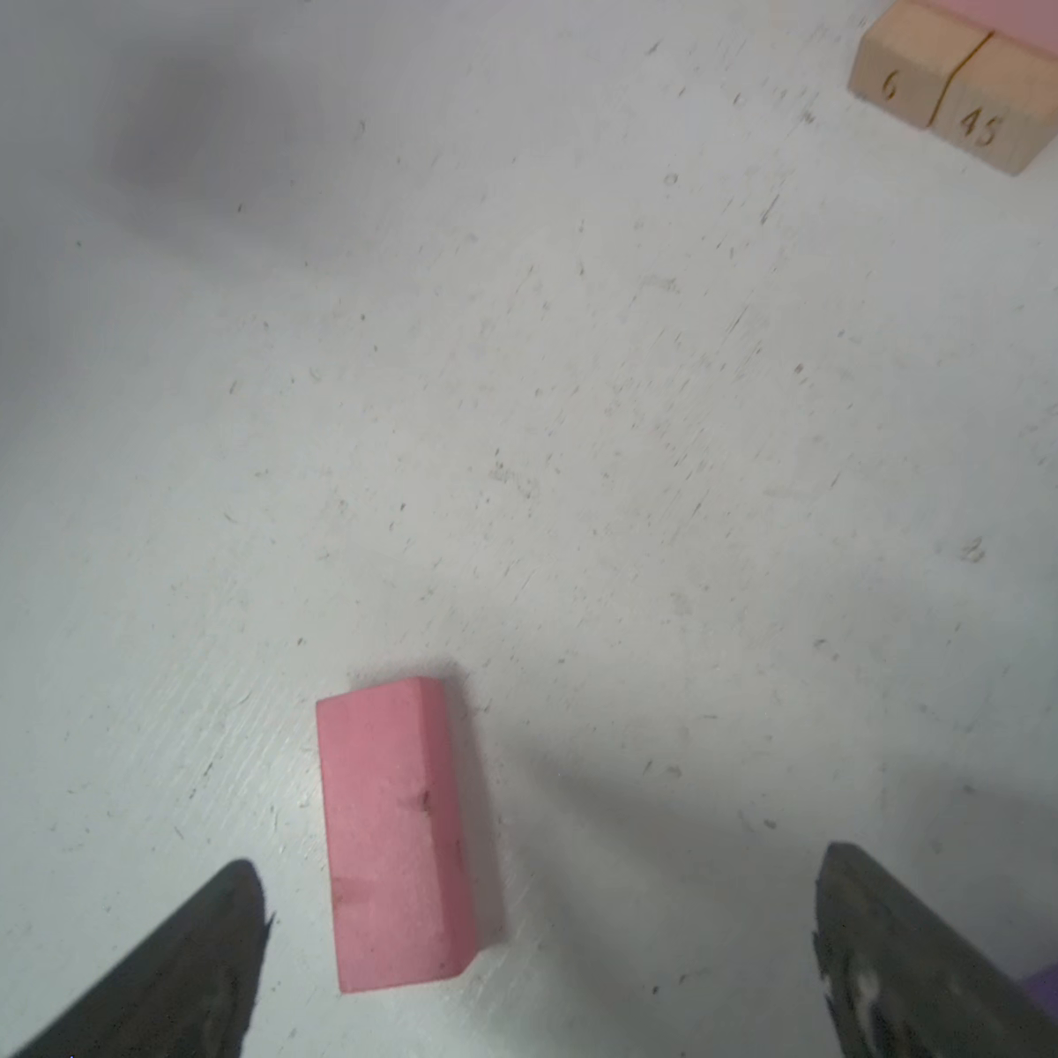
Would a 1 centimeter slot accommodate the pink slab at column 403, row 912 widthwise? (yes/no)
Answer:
No
